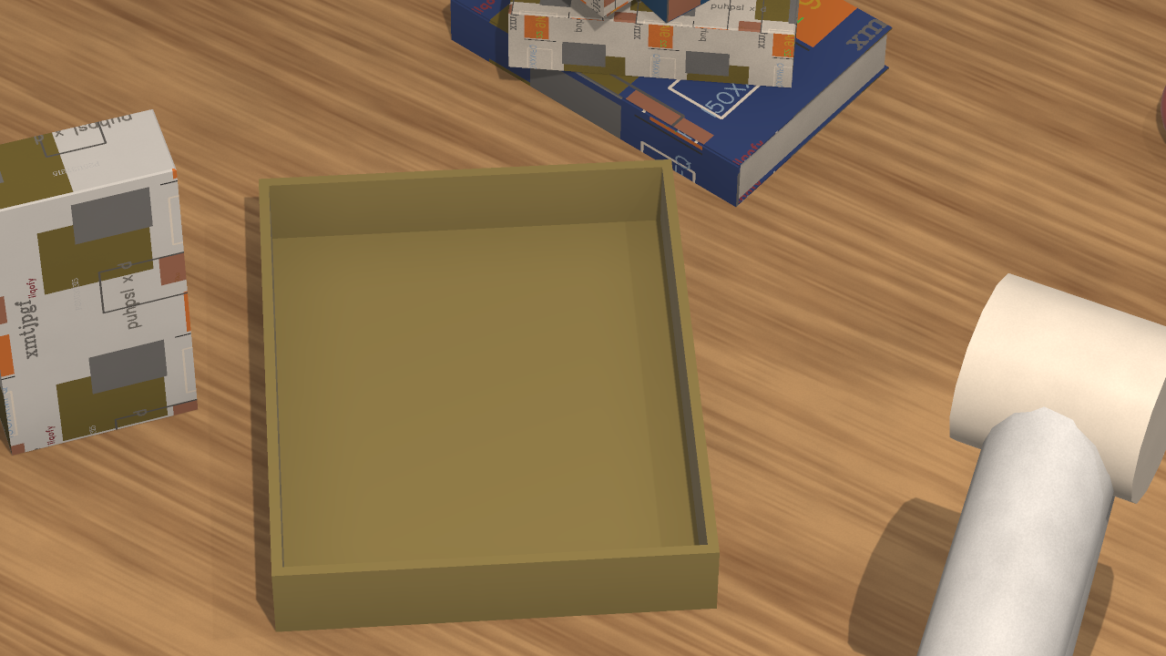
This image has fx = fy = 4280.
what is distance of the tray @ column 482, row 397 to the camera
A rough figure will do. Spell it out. two hundred six centimetres
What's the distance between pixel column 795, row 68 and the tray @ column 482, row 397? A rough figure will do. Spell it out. twenty-six centimetres
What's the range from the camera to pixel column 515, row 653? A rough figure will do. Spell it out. one hundred ninety-six centimetres
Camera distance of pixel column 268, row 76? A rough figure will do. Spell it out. two hundred twenty-one centimetres
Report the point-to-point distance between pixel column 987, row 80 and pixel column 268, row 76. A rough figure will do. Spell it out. thirty-seven centimetres
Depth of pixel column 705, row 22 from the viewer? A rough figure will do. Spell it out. two hundred fourteen centimetres
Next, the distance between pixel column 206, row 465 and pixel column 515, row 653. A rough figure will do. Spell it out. nineteen centimetres
